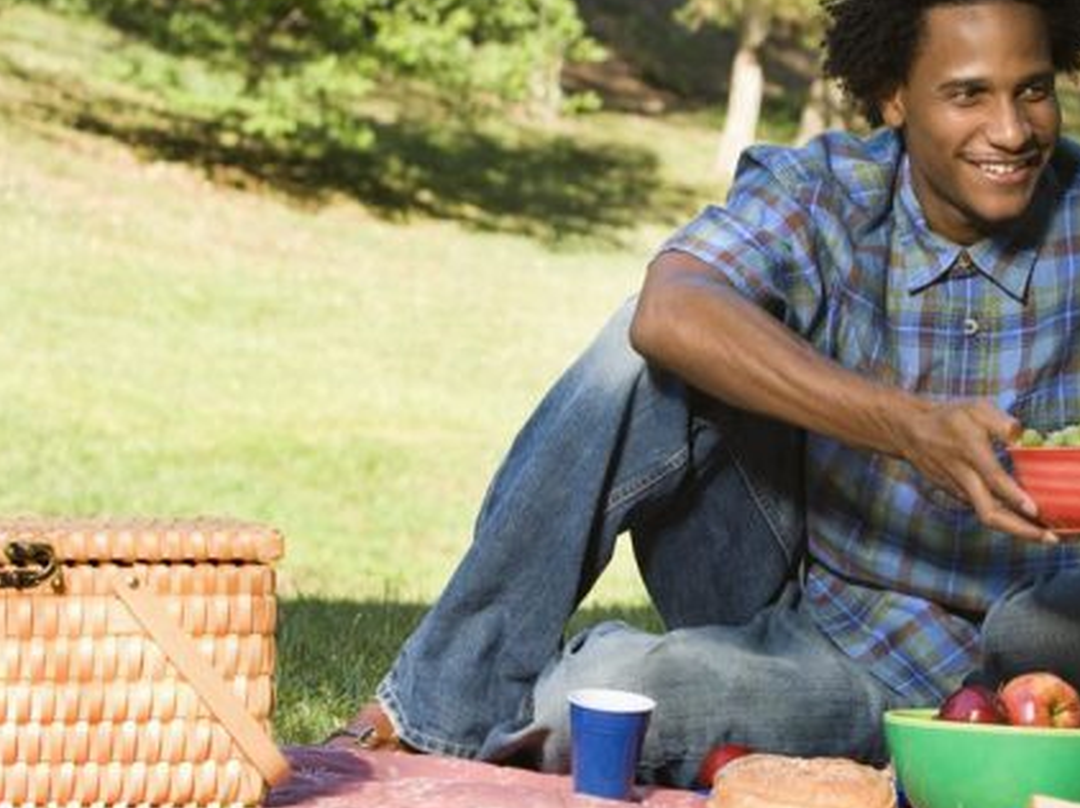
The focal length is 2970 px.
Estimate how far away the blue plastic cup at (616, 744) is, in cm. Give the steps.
Endpoints: (611, 689), (611, 800)
True span ≈ 18.1 cm
Span in pixels = 800 - 689 = 111 px
Depth = focal length * true span / span in pixels = 2970 * 18.1 / 111 = 484.3 cm
